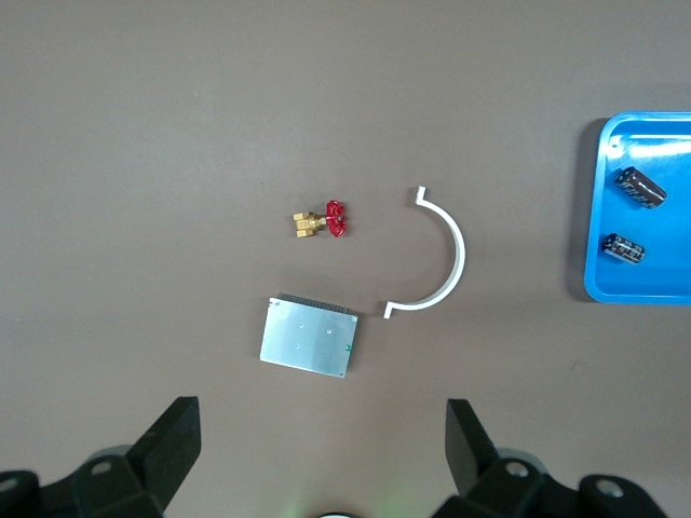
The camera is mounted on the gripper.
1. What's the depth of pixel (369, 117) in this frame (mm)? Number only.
595
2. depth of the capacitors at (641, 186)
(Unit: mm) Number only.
566
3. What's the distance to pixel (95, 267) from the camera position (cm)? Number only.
64.8
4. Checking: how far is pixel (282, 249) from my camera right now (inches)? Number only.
24.9
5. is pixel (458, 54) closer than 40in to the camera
Yes
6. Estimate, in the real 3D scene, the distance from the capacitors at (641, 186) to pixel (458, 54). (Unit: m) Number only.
0.309
